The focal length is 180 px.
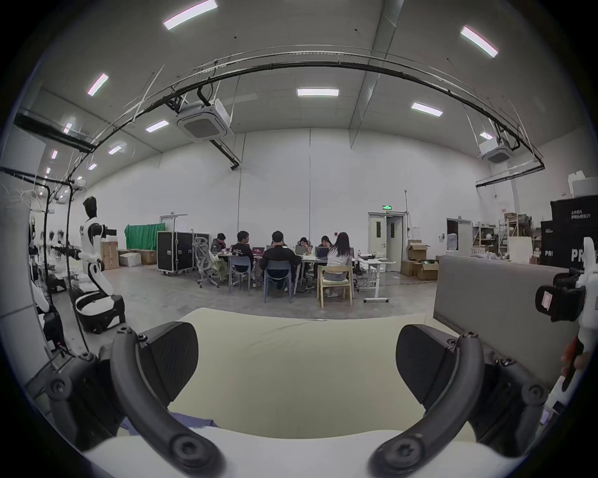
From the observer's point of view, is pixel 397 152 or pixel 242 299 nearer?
pixel 242 299

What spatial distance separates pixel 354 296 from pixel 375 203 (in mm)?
3883

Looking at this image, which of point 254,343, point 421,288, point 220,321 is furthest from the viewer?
point 421,288

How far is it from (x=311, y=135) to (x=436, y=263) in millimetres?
6291

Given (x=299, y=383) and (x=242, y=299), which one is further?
(x=242, y=299)

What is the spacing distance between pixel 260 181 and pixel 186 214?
3.441m

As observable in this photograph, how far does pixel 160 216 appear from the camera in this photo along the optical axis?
6.412 meters

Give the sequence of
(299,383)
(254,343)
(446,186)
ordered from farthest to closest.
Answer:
(446,186)
(254,343)
(299,383)

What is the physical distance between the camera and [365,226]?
19.336 ft

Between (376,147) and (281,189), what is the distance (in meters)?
4.086

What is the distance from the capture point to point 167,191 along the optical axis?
638.2cm

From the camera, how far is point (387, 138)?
582.0 centimetres

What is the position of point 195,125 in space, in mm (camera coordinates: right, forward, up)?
(-2015, 2579, 2213)

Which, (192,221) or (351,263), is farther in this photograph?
(192,221)

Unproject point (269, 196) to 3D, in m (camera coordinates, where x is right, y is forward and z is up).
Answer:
(-1.035, 6.092, 1.538)

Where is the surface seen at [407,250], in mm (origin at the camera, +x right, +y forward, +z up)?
(3921, 5627, -377)

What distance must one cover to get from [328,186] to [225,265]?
4.210 metres

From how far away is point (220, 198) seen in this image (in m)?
6.215

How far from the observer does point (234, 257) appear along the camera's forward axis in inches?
130.95

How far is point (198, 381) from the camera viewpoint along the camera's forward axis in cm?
52.2

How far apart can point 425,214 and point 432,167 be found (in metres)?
2.186

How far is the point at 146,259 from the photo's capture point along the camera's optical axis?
5.328 metres

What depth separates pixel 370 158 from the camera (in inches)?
231.42
